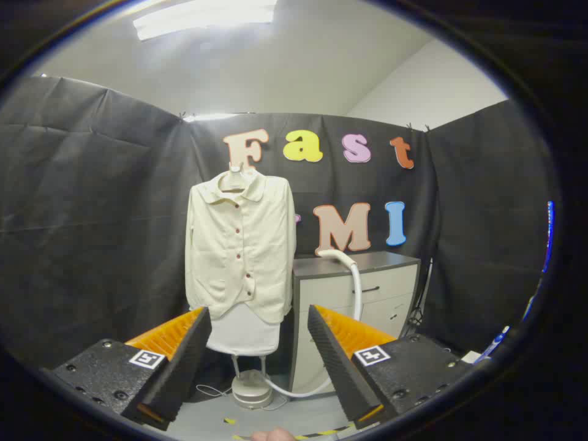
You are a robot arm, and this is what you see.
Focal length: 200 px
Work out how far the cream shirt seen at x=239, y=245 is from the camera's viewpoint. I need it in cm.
roughly 69.4 cm
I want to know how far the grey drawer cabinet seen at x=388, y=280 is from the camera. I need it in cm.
roughly 67.8 cm
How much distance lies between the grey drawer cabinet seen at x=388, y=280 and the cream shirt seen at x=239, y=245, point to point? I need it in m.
roughly 0.582 m
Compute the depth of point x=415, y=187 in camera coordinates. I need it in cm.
roughly 117.8 cm
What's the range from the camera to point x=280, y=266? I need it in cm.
roughly 68.6 cm
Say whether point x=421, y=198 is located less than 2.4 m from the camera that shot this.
yes
